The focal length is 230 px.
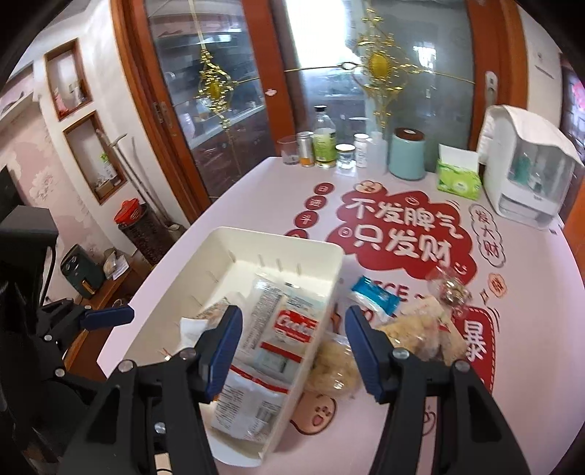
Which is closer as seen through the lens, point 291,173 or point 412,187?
point 412,187

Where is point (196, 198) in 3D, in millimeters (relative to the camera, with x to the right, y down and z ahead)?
(-594, -324, 1263)

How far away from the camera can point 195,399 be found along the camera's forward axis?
6.0cm

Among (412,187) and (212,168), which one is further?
(212,168)

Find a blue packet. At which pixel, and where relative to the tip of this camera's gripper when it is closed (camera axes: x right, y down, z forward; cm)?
(377, 296), offset (12.7, 3.2, 19.1)

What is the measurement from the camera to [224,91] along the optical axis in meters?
0.700

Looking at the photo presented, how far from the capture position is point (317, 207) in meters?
0.531

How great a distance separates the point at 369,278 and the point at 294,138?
540mm

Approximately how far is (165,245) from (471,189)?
5.379 ft

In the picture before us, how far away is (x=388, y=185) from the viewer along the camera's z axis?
1.828 feet

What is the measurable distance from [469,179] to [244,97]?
81.5cm

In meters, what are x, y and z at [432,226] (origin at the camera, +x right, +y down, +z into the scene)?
(0.307, -0.055, 0.425)

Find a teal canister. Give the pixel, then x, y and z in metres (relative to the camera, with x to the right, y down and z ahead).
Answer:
[408,154], at (0.309, -0.263, 0.504)

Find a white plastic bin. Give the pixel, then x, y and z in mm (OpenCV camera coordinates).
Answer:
(234,252), at (-116, 2, 432)

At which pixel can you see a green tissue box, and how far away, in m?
[459, 181], 0.453 m

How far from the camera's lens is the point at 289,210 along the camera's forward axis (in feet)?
1.774

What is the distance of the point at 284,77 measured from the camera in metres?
0.559

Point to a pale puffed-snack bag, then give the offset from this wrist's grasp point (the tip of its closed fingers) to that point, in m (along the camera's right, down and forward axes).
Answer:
(333, 365), offset (0.049, 0.107, 0.124)

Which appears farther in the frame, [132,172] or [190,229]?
[132,172]

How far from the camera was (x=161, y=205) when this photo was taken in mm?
1383

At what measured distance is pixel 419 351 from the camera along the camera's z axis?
0.215m

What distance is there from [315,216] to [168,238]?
127.3 cm

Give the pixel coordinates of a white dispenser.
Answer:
(527, 172)
